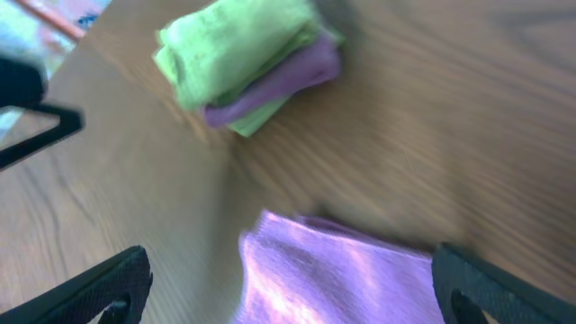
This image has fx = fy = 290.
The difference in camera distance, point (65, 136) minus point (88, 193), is -21.5 centimeters.
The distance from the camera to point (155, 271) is 31.8 centimeters.
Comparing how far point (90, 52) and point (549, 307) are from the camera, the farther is point (90, 52).
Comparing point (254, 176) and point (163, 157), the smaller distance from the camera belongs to point (254, 176).
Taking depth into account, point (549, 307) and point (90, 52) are 72.7 centimeters apart.
